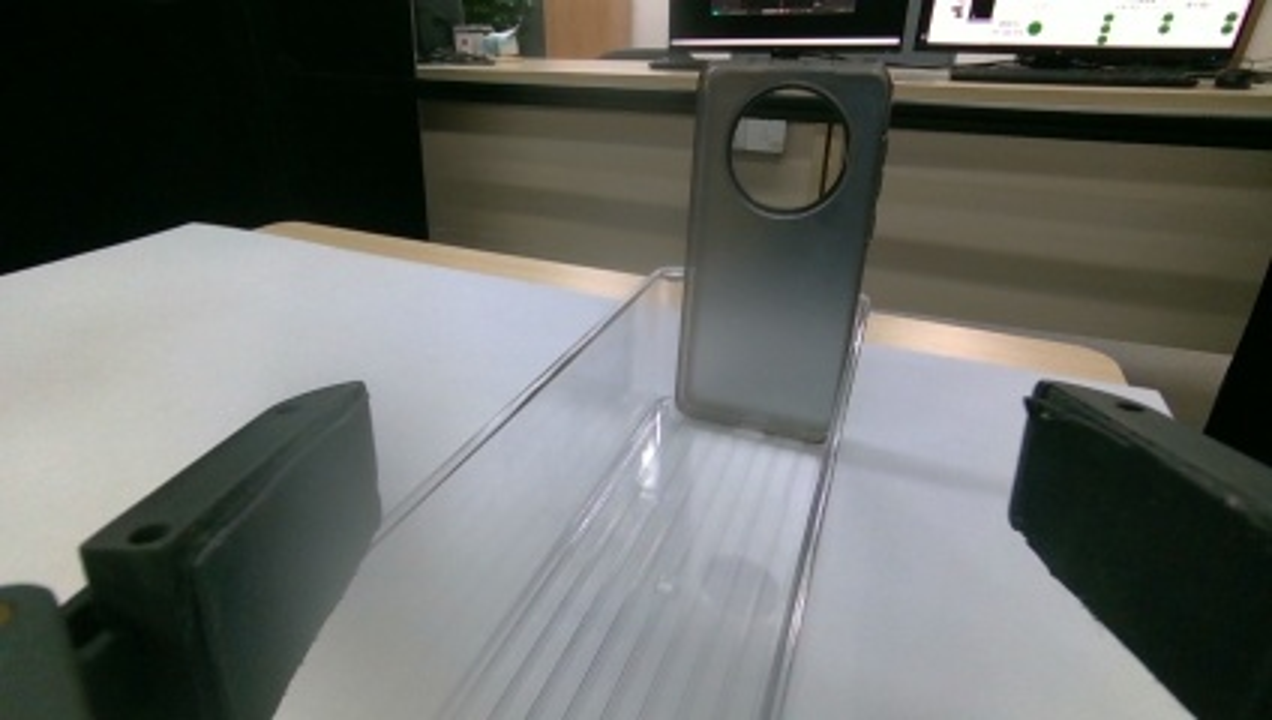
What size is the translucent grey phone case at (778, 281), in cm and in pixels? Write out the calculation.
Physical span ≈ 16.5 cm
Edge pixels: (766, 430), (797, 62)
Apparent span = √((797 - 766)² + (430 - 62)²) = 369 px
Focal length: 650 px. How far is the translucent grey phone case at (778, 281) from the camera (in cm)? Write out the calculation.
Depth = focal length · physical span / apparent span = 650 · 16.5 / 369 = 29.1 cm
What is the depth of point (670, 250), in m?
1.608
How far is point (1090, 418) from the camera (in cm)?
7.9
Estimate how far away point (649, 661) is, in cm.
20.5
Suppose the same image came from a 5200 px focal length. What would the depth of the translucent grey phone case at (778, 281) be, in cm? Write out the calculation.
Depth = focal length · physical span / apparent span = 5200 · 16.5 / 369 = 232.5 cm
